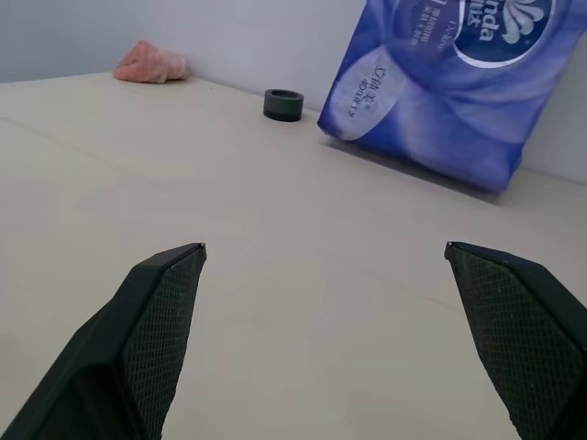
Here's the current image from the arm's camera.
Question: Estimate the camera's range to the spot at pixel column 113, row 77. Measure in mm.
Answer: 677 mm.

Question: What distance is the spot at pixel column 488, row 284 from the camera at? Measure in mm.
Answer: 83 mm.

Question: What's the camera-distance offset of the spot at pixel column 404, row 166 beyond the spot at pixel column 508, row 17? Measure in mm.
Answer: 89 mm.

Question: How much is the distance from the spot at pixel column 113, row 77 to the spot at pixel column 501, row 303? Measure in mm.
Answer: 764 mm.

